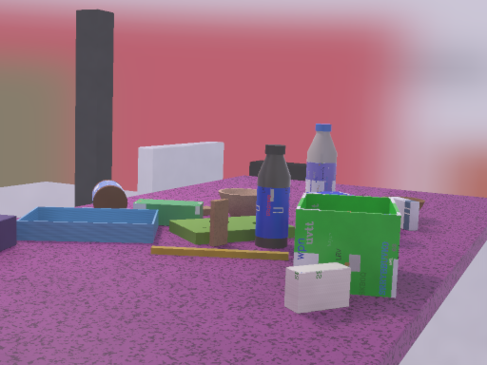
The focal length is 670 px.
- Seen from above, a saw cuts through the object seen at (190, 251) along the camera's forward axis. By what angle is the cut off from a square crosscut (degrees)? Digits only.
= 2
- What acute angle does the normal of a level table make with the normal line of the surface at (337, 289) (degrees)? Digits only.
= 90
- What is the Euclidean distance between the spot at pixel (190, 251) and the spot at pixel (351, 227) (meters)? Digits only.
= 0.26
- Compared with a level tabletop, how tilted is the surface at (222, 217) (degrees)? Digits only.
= 90
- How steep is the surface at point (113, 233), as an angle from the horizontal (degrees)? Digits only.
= 90
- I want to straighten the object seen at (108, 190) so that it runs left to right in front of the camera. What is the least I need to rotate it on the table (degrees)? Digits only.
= 76
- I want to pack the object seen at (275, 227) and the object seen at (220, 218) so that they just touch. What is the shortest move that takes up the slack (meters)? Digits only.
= 0.04
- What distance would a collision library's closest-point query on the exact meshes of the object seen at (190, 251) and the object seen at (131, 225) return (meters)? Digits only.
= 0.06
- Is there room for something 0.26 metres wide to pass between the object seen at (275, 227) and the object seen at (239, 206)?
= No
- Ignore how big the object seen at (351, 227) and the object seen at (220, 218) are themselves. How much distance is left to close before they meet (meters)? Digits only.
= 0.13
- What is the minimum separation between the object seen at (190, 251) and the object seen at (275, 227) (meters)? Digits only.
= 0.06
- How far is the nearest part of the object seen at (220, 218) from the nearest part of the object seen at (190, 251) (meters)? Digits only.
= 0.05
